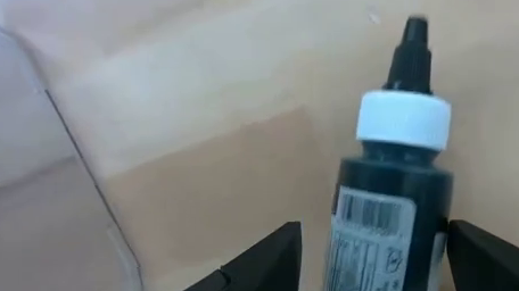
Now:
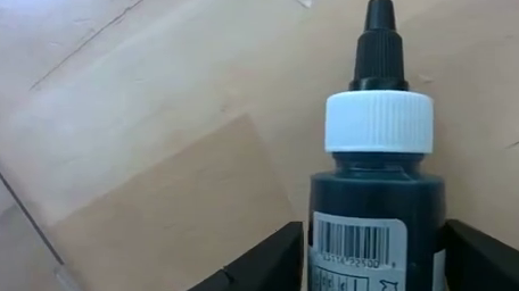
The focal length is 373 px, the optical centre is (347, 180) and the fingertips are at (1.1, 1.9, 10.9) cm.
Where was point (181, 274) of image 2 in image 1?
[229, 238]
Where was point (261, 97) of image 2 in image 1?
[318, 91]
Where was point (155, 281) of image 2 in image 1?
[198, 243]
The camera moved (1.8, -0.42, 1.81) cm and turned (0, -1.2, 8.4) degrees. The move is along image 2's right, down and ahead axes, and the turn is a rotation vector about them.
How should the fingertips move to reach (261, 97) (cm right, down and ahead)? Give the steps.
In image 1: (318, 91)
Lens distortion: small
Corrected for the turn = (318, 91) rotated by (0, 1.2, -8.4) degrees = (313, 96)
Parallax in x = 313 - 261 = 52 px
Pixels from centre = 313 - 347 = -34 px
Depth = (focal length * move right - pixels from centre * move ahead) / parallax = (373 * 1.8 - (-34) * 1.81) / 52 = (671.4 - (-61.54)) / 52 = 732.94 / 52 = 14.1 cm
Right of the camera = (x - centre x) * depth / focal length = (261 - 347) * 14.1 / 373 = -3.3 cm
Down from the camera = (y - centre y) * depth / focal length = (97 - 180) * 14.1 / 373 = -3.1 cm
From the fingertips = (right, down, depth) - fingertips = (-3.3, -3.1, 14.1) - (1.1, 1.9, 10.9) = (-4.4, -5.0, 3.2) cm
Would the fingertips close on that exact spot? no
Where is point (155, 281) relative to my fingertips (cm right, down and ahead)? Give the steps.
In image 1: (198, 243)
Lens distortion: small
Corrected for the turn = (198, 243) rotated by (0, 1.2, -8.4) degrees = (218, 263)
Parallax in x = 218 - 155 = 63 px
Pixels from centre = 218 - 347 = -129 px
Depth = (focal length * move right - pixels from centre * move ahead) / parallax = (373 * 1.8 - (-129) * 1.81) / 63 = (671.4 - (-233.49)) / 63 = 904.89 / 63 = 14.4 cm
Right of the camera = (x - centre x) * depth / focal length = (155 - 347) * 14.4 / 373 = -7.4 cm
Down from the camera = (y - centre y) * depth / focal length = (281 - 180) * 14.4 / 373 = 3.9 cm
From the fingertips = (right, down, depth) - fingertips = (-7.4, 3.9, 14.4) - (1.1, 1.9, 10.9) = (-8.5, 2.0, 3.5) cm
Would the fingertips close on that exact spot? no
